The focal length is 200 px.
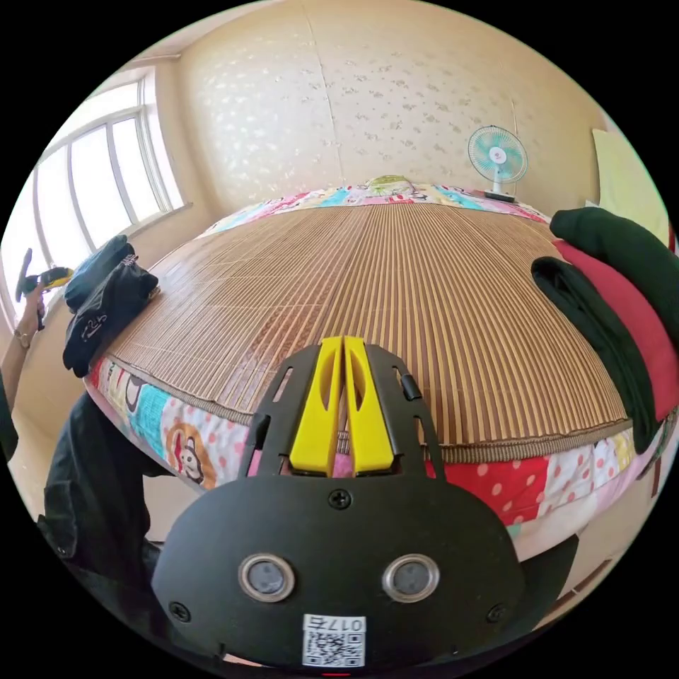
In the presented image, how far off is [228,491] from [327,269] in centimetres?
34.5

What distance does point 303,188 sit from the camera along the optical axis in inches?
57.11

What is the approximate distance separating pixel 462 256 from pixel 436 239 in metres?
0.102

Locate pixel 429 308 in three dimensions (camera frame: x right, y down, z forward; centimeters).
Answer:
(11.2, -4.7, 23.2)

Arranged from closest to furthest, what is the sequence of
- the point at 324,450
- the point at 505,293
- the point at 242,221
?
1. the point at 324,450
2. the point at 505,293
3. the point at 242,221

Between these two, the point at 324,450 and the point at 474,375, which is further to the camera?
the point at 474,375

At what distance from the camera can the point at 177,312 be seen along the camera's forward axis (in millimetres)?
340

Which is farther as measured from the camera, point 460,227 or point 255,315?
point 460,227

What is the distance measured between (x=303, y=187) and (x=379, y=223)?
4.913 ft

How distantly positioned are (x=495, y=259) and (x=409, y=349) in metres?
0.323

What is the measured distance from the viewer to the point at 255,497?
0.042 m

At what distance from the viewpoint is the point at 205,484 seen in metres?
0.137

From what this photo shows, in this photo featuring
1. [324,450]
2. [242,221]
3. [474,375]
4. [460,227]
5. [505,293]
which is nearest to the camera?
[324,450]

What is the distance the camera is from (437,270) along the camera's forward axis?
0.964 feet

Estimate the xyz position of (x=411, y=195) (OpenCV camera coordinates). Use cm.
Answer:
(38.5, -81.6, 85.2)

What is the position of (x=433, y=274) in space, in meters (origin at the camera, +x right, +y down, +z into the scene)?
(0.151, -0.117, 0.289)

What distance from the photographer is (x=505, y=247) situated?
347mm

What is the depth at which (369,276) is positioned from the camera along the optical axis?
30.4cm

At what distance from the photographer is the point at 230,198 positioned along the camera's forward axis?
1585mm

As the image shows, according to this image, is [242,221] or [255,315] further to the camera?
[242,221]

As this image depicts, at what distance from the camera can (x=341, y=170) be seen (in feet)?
4.173

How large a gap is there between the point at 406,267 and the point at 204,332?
0.345m

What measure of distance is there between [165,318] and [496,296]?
627 mm
